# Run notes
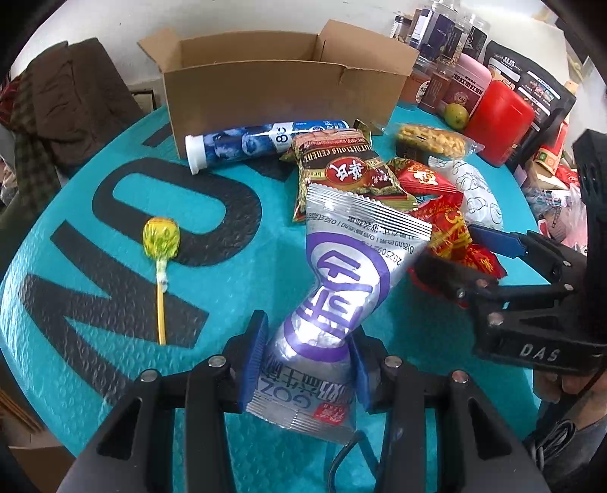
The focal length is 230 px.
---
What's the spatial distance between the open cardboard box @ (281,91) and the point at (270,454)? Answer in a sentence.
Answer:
A straight line from the open cardboard box @ (281,91) to the point at (270,454) would be 24.1 cm long.
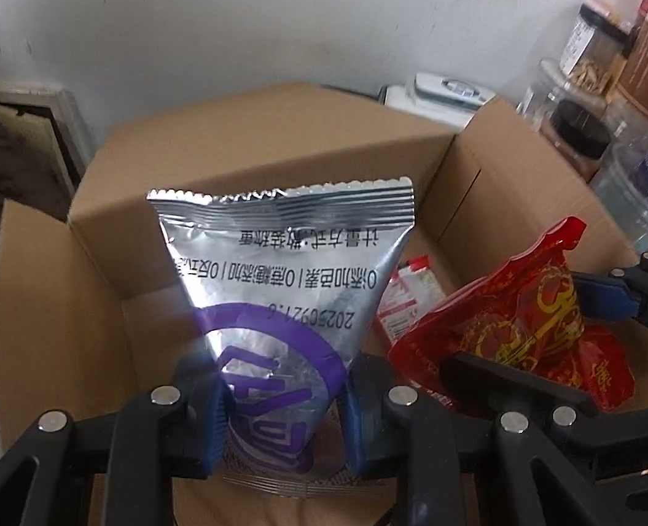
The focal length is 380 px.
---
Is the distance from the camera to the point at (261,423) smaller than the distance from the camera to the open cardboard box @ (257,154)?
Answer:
Yes.
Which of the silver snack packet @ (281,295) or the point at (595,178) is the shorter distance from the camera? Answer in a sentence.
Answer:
Out of the silver snack packet @ (281,295) and the point at (595,178), closest to the camera is the silver snack packet @ (281,295).
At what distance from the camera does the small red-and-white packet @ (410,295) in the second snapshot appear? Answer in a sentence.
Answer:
The picture puts the small red-and-white packet @ (410,295) in the second snapshot at a depth of 23.5 cm.
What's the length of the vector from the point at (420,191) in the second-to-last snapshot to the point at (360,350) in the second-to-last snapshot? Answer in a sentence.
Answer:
Between the point at (420,191) in the second-to-last snapshot and the point at (360,350) in the second-to-last snapshot, the distance is 12.6 cm.
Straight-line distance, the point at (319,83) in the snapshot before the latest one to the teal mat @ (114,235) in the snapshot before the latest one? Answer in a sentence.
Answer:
The Euclidean distance from the point at (319,83) in the snapshot before the latest one to the teal mat @ (114,235) in the snapshot before the latest one measures 19.9 cm.
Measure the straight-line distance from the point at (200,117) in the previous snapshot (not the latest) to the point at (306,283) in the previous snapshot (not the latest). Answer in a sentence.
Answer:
As the crow flies, the point at (200,117) in the previous snapshot (not the latest) to the point at (306,283) in the previous snapshot (not the latest) is 14.9 cm.
